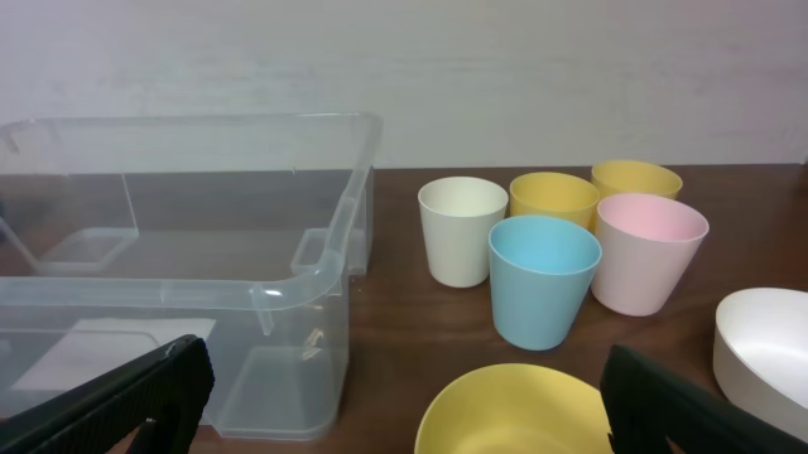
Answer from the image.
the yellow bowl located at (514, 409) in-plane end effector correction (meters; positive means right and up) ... (+0.069, -0.134)
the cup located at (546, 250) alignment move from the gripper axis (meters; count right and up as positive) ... (+0.113, -0.080)
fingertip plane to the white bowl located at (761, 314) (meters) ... 0.167
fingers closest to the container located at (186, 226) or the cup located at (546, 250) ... cup
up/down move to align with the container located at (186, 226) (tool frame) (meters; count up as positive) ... -0.122
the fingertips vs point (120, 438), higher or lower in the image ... higher
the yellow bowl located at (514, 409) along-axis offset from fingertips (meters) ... 0.108
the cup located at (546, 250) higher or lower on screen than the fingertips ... higher
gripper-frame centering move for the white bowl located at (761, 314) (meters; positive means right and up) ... (+0.257, -0.107)
